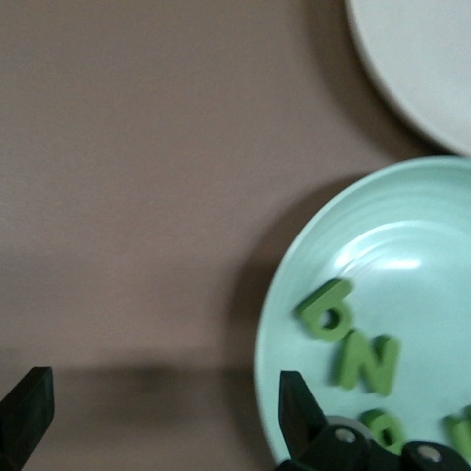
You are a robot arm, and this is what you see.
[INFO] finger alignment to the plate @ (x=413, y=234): Right: 13.4 centimeters, then up: 6.3 centimeters.
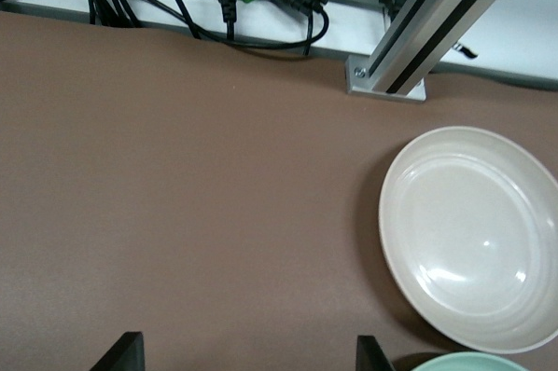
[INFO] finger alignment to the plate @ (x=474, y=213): Right: 19.9 centimeters, then up: 4.8 centimeters.
